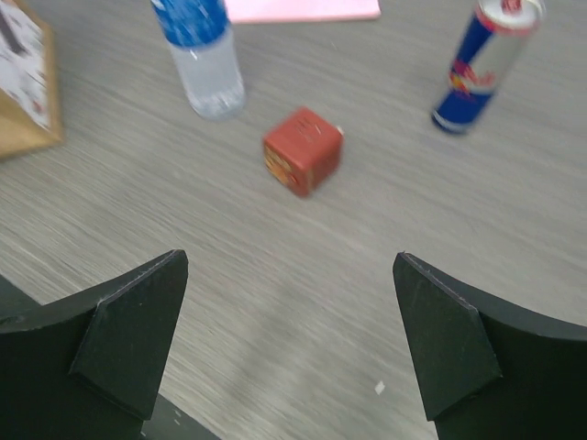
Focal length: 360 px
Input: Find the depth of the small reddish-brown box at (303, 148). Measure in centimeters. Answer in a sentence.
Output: From the lens, the small reddish-brown box at (303, 148) is about 32.4 centimeters away.
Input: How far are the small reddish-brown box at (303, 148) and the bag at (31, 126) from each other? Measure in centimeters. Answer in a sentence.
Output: The segment joining the small reddish-brown box at (303, 148) and the bag at (31, 126) has a length of 29.5 centimeters.
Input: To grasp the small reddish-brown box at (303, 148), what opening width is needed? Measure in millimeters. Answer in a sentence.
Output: Side to side, the width of the small reddish-brown box at (303, 148) is about 74 millimeters.
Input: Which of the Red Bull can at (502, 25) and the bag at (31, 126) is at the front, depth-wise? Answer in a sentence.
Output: Between the Red Bull can at (502, 25) and the bag at (31, 126), the one that comes first in depth is the Red Bull can.
